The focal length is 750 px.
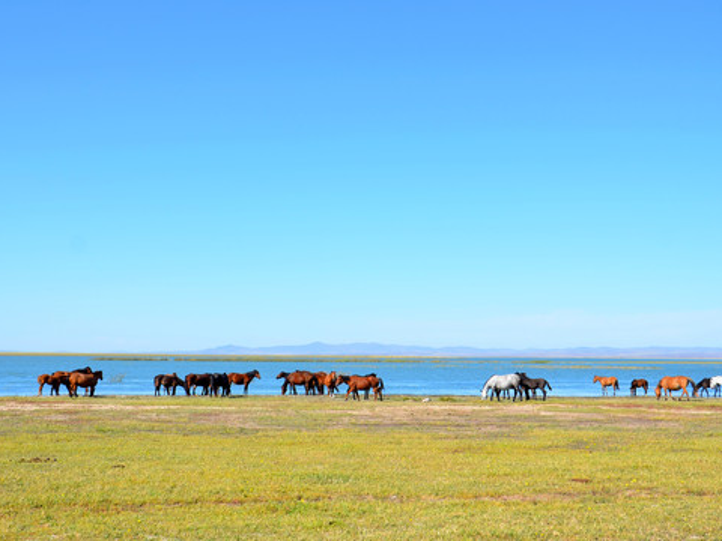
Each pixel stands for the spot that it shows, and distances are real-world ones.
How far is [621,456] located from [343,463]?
6799mm

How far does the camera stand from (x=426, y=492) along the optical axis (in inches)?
536

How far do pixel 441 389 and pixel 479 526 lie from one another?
48.0 m

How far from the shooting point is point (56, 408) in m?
32.0

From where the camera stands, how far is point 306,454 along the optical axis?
18.2 m

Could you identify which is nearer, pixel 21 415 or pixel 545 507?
pixel 545 507

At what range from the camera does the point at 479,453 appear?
18.6 metres

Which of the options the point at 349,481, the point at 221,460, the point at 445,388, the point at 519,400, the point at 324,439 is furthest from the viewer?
the point at 445,388

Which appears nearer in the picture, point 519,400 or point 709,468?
point 709,468

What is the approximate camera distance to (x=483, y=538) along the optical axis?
34.0 ft

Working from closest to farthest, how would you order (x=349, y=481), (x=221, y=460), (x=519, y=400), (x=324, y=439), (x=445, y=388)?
(x=349, y=481), (x=221, y=460), (x=324, y=439), (x=519, y=400), (x=445, y=388)

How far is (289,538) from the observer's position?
10319 millimetres

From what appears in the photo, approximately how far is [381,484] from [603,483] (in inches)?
169

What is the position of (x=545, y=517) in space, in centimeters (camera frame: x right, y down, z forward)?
(283, 381, 1156)

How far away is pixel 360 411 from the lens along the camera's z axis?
106 ft

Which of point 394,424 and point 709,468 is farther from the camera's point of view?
point 394,424

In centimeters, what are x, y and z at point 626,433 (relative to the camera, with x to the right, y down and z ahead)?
(819, 505, 2324)

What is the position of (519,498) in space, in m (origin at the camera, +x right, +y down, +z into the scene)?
(2.78, 4.00, 13.16)

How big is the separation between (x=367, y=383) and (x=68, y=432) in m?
20.9

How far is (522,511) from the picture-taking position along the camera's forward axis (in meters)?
12.0

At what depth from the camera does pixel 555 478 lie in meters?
14.9

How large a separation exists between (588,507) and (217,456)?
8985mm

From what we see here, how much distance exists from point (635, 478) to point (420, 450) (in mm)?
5708
